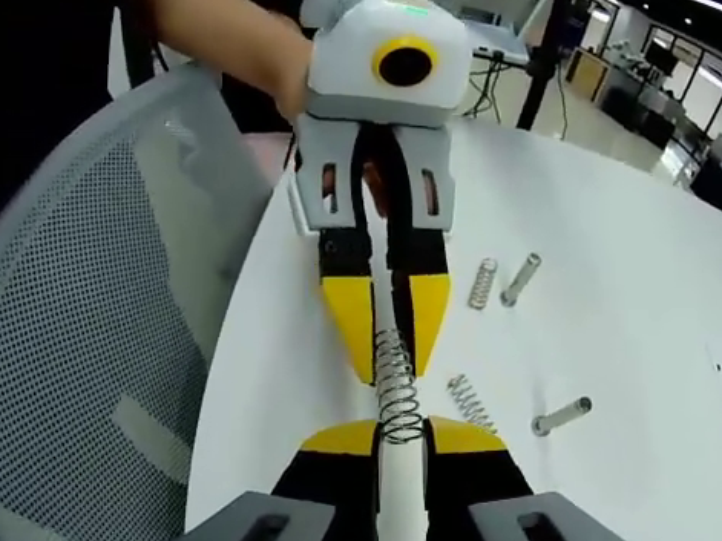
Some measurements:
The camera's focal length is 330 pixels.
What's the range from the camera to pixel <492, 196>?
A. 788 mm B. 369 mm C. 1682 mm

B

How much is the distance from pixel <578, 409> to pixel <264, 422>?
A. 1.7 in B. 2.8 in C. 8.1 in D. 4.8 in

C

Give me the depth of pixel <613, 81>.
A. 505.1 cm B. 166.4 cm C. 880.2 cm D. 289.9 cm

D

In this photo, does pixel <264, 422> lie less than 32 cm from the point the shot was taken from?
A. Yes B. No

A

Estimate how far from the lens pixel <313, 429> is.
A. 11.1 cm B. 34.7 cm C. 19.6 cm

C

